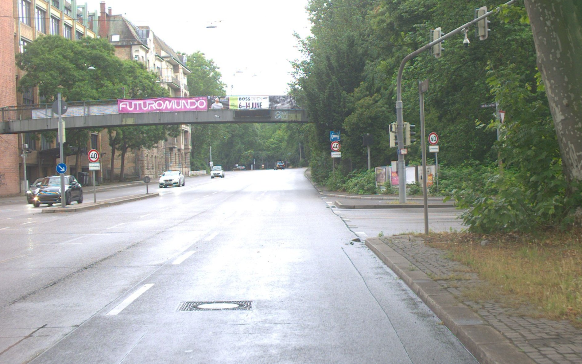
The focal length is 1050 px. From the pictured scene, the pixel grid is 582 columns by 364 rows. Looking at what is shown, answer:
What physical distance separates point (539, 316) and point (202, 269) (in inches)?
305

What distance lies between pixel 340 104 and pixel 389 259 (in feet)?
143

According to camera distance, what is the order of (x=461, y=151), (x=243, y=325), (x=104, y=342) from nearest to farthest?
1. (x=104, y=342)
2. (x=243, y=325)
3. (x=461, y=151)

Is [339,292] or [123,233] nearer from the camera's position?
[339,292]

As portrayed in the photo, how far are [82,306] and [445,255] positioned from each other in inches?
261

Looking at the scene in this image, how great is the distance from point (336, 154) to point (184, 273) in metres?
51.9

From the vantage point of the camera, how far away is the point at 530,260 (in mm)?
14978

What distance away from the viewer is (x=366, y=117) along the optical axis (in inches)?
2274

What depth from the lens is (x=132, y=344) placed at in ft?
30.5

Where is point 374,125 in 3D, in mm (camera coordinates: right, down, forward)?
(4562, -3097, 57654)

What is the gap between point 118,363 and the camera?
28.0 ft

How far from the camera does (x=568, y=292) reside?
11322mm

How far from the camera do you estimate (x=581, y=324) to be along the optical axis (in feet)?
29.9

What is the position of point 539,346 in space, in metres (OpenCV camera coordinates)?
(1.95, 1.28, 8.25)

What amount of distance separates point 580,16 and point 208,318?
447 inches

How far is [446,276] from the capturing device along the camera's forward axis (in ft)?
44.7

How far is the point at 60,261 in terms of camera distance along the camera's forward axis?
60.8 ft

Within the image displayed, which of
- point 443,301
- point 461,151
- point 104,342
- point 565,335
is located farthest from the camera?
point 461,151

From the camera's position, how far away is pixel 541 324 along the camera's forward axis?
9.33 metres

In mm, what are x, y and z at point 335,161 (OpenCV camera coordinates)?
(2874, -1343, 67748)

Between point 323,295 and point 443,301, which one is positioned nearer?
point 443,301

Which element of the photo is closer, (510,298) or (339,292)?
(510,298)

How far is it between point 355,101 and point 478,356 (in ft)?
168
